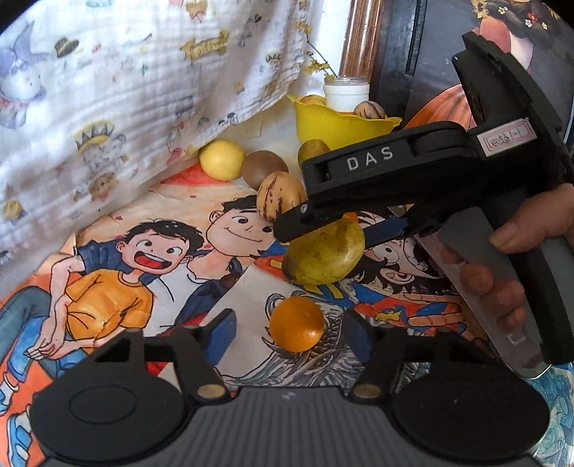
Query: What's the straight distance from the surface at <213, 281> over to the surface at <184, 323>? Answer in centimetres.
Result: 4.4cm
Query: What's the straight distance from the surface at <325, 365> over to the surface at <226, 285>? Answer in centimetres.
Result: 9.2cm
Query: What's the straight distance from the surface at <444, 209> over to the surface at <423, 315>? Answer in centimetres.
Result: 10.2cm
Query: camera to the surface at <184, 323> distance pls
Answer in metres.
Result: 0.158m
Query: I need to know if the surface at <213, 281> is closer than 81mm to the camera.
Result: no
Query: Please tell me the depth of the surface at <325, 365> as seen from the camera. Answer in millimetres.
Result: 148mm
